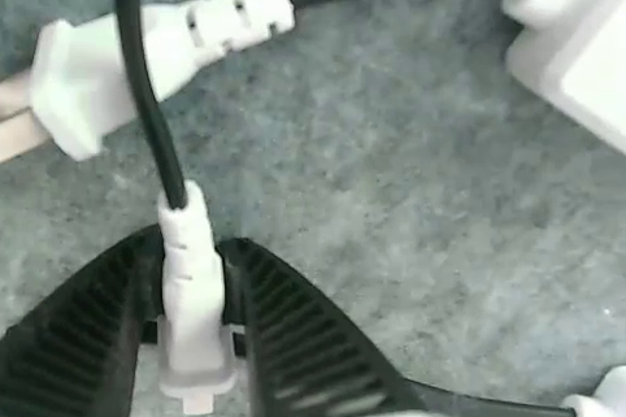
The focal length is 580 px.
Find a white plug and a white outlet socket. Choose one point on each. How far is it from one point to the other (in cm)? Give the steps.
White plug: at (190, 329), depth ≈ 10.6 cm
White outlet socket: at (585, 56), depth ≈ 9.1 cm
Difference across the image ≈ 7.8 cm
Depth difference = 10.6 - 9.1 = 1.5 cm
Distance = √(difference across the image² + depth difference²) = √(7.8² + 1.5²) = 7.9 cm
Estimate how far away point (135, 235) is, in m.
0.119
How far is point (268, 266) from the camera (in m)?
0.114
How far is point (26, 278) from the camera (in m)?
0.124
